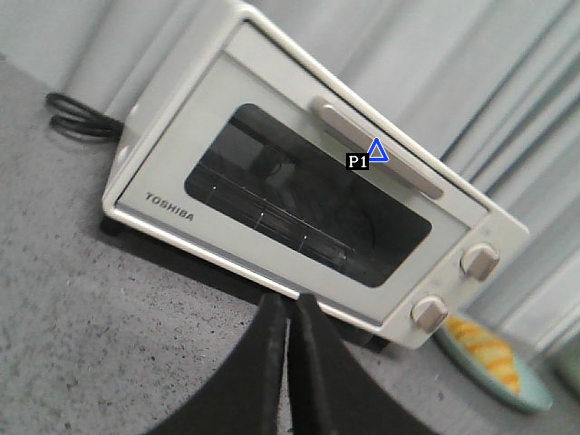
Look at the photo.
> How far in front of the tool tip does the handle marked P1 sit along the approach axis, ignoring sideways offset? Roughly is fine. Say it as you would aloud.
Twenty-three centimetres
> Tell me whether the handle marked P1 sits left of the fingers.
No
